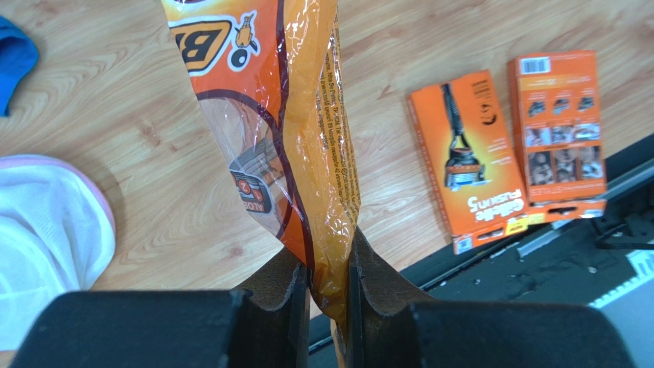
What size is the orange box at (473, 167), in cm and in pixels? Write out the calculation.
True size ≈ 19.8 cm
Edge pixels: (447, 83), (495, 239)
Size in pixels = √((495 − 447)² + (239 − 83)²) = 163 px
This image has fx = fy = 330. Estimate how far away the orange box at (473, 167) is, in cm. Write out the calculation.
Distance = focal length × true size / size in pixels = 330 × 19.8 / 163 = 40.1 cm
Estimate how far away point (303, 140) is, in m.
0.08
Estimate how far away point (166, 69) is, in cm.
38.5
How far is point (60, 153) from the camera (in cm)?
37.9
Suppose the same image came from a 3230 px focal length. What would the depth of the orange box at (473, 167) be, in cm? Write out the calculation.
Distance = focal length × true size / size in pixels = 3230 × 19.8 / 163 = 392.4 cm
